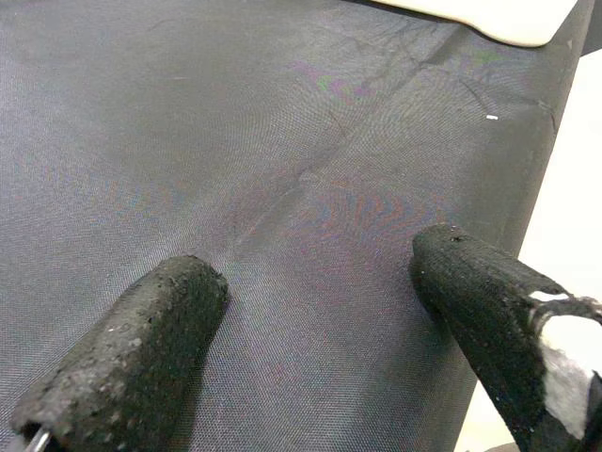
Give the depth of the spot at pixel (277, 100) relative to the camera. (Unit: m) about 0.169 meters
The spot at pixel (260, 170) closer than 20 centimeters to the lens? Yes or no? yes
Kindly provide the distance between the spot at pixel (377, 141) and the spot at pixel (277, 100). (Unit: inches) about 1.9 inches
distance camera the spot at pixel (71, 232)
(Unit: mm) about 124 millimeters
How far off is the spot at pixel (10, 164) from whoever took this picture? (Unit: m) about 0.144 meters
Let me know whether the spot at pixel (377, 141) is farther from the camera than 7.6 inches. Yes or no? no
